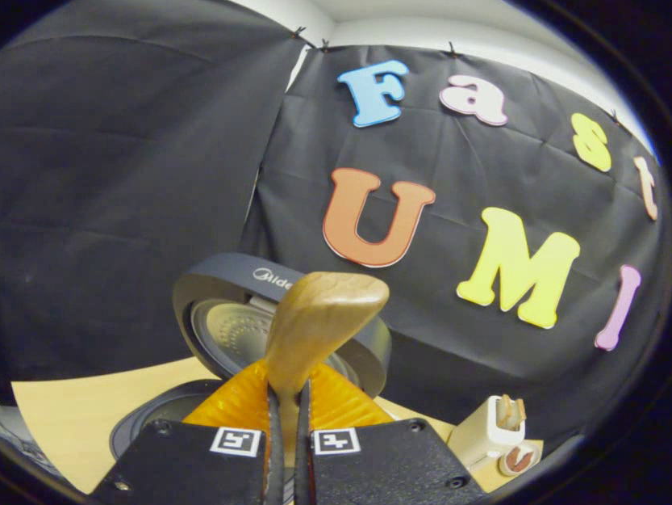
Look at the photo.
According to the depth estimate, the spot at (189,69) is 0.615m from the camera.
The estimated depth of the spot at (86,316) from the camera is 0.626m.
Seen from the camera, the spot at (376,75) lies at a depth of 0.711m.
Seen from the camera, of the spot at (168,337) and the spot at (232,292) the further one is the spot at (168,337).
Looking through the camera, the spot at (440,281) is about 0.704m away.
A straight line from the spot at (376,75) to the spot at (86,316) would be 1.511m long.
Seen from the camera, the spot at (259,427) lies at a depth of 0.072m.
